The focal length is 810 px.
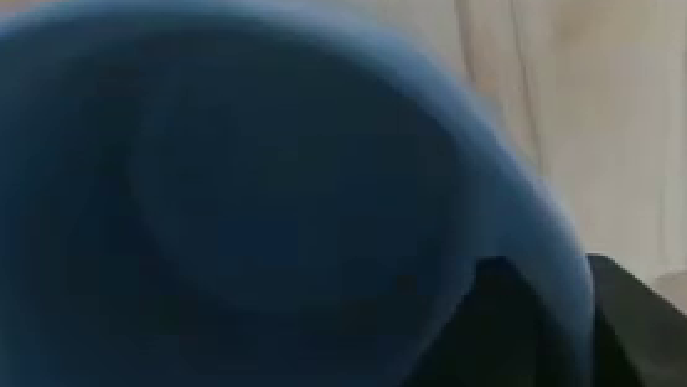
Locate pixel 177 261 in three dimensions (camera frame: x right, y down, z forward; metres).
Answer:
(-0.032, 0.013, 0.168)

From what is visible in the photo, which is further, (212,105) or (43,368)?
(212,105)

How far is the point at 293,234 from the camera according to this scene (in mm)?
168

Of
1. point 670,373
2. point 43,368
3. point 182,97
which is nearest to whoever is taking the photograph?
point 670,373

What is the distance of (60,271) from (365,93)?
0.062 meters

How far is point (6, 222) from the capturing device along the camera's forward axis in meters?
0.128

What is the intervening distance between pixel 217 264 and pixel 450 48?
0.066 metres

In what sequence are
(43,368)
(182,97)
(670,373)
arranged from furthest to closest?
1. (182,97)
2. (43,368)
3. (670,373)

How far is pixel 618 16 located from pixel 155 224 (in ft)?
0.347

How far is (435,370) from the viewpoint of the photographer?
0.074 metres

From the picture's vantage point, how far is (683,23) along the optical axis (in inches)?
6.59

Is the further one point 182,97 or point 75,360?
point 182,97

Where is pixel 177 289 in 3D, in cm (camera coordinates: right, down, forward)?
(-3.2, 1.8, 16.5)

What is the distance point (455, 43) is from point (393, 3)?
0.016m

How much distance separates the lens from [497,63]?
17.1 centimetres

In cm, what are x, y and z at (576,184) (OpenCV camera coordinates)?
(5.3, -0.2, 17.9)

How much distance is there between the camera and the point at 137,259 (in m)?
0.160

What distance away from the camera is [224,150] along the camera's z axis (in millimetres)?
163

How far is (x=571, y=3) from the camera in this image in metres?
0.167

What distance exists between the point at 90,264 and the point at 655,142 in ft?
0.394

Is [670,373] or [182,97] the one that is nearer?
[670,373]

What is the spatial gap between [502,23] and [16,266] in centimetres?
10.3

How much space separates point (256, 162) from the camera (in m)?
0.163
